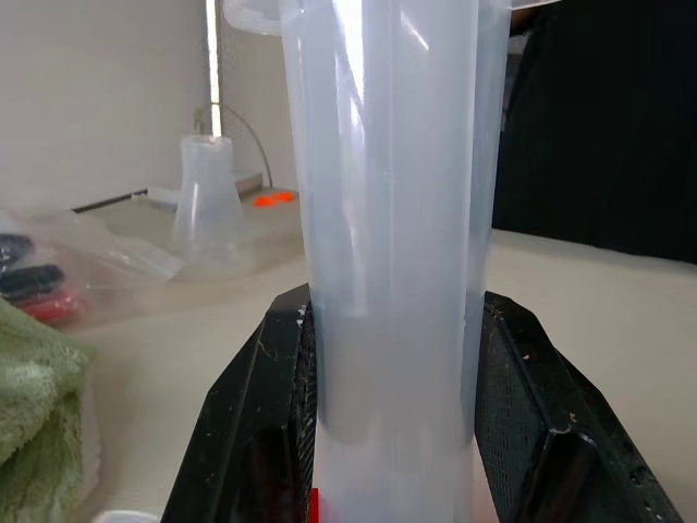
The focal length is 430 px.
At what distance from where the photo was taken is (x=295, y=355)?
0.070 meters

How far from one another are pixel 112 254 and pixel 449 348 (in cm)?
37.4

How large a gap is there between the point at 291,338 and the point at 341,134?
0.115ft

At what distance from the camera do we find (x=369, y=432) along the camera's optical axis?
3.31 inches

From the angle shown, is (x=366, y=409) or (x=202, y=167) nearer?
(x=366, y=409)

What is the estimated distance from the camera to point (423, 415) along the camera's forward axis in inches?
3.20

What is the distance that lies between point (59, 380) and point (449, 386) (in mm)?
224

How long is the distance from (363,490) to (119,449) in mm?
193

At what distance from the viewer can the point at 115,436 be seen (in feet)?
0.767

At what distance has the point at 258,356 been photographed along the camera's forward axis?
70 mm

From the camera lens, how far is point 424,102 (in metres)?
0.066

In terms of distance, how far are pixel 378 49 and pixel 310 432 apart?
0.216 feet

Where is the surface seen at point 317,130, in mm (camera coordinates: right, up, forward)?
(-5, 22, 73)

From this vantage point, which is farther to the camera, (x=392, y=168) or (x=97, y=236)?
(x=97, y=236)

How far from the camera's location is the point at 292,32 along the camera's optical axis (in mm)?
72

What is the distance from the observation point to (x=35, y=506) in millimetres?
182

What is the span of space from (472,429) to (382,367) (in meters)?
0.026

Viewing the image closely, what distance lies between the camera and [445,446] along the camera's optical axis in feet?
0.278

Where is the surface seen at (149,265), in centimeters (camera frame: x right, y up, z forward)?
(-16.8, -0.2, 36.4)

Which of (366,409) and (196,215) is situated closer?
(366,409)

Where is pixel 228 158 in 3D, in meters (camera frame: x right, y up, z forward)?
(-0.116, 0.101, 0.418)
